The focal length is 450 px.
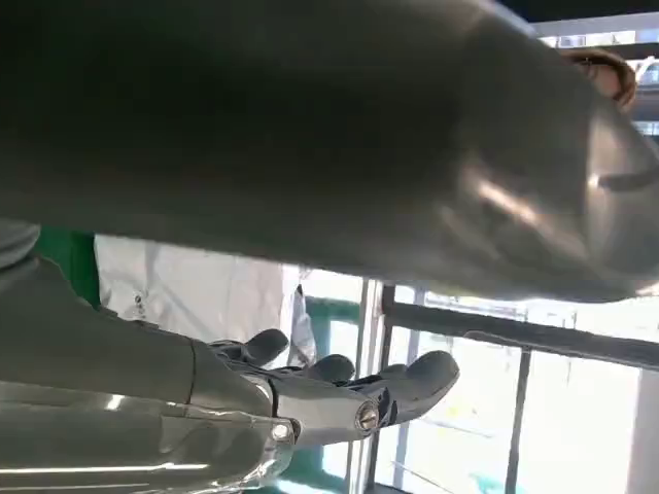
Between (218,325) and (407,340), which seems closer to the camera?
(218,325)

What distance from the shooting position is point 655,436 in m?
2.439

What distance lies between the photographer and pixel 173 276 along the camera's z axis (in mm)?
404

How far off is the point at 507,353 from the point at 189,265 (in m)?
2.857

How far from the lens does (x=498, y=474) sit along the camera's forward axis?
2.867 meters

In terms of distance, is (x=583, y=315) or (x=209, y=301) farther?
(x=583, y=315)

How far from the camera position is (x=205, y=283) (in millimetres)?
424

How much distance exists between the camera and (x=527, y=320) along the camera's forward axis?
280.3 centimetres

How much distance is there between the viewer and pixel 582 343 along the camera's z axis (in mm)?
2603

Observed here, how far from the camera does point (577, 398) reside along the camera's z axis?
8.694ft

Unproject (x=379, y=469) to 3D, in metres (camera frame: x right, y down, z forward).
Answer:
(0.375, 1.670, 3.299)

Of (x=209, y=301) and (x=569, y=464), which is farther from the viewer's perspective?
(x=569, y=464)

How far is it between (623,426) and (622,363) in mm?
377

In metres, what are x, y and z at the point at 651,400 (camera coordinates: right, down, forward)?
(1.828, 0.875, 2.457)

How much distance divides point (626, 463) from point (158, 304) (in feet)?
10.056

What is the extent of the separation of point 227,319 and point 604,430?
2.921 meters

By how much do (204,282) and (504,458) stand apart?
305.3 centimetres

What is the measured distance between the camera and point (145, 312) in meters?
0.397

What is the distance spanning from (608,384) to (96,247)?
298.4 centimetres

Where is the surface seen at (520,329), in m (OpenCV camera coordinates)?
(1.214, 0.527, 2.790)

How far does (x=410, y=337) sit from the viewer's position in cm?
318.2
